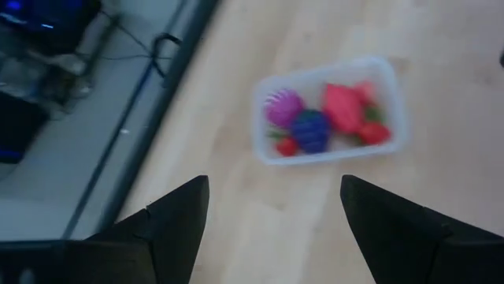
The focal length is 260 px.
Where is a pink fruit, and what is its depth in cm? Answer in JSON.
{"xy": [284, 106], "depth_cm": 33.5}
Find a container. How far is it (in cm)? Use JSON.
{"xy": [370, 68], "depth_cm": 31.5}
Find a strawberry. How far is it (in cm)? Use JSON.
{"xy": [342, 107], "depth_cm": 31.0}
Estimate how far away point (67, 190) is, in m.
1.712
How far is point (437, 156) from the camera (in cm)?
29.9
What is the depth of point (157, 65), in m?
1.521
